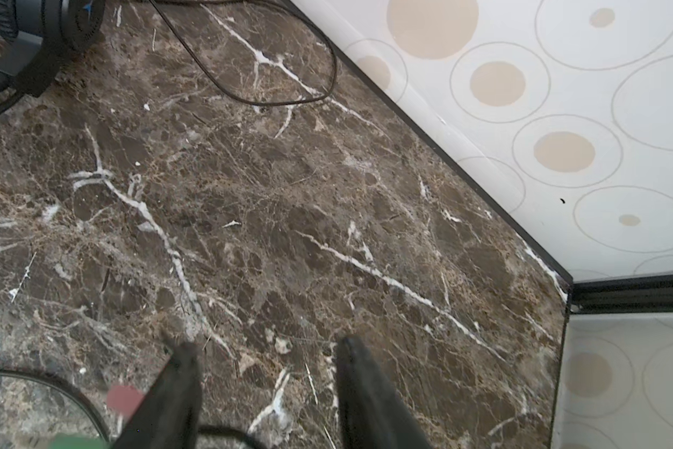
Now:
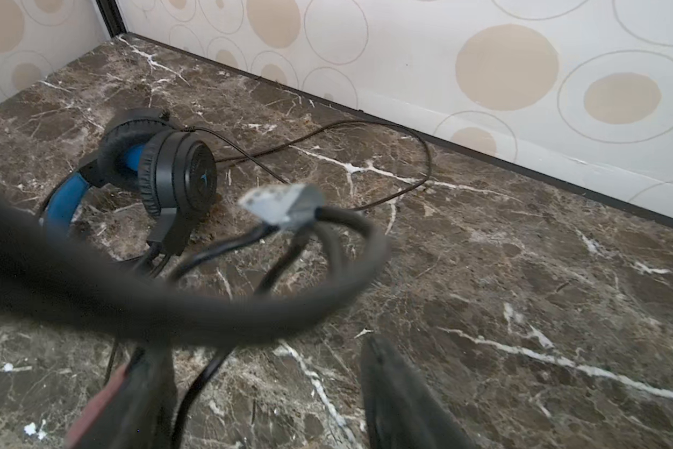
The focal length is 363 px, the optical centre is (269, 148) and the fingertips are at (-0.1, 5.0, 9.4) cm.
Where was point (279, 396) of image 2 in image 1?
[136, 268]
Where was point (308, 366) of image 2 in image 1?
[172, 246]
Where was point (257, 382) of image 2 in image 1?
[114, 253]
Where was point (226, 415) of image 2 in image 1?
[73, 280]
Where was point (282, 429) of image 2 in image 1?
[133, 298]
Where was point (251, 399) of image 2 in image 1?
[105, 268]
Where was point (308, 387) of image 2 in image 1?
[167, 264]
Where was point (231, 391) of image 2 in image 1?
[84, 257]
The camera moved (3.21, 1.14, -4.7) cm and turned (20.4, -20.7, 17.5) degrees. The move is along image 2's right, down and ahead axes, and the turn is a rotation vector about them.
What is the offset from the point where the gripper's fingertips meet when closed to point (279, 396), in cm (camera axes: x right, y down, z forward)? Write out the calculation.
In image 1: (136, 268)
Lens distortion: small, but non-square pixels can throw off triangulation
Depth ≈ 30.5 cm
Right of the camera ≈ 0.9 cm
Down from the camera ≈ 19.5 cm
From the fingertips = (right, down, depth) − fingertips = (0.9, 19.5, 30.5) − (-0.1, 5.0, 9.4) = (1.0, 14.5, 21.1) cm
If I closed now, would that point be between the fingertips? no
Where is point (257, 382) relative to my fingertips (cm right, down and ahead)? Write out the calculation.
In image 1: (114, 253)
Lens distortion: small, but non-square pixels can throw off triangulation
Depth ≈ 31.3 cm
Right of the camera ≈ -1.1 cm
Down from the camera ≈ 18.9 cm
From the fingertips = (right, down, depth) − fingertips = (-1.1, 18.9, 31.3) − (-0.1, 5.0, 9.4) = (-1.0, 13.9, 21.9) cm
If I closed now, would that point be between the fingertips? no
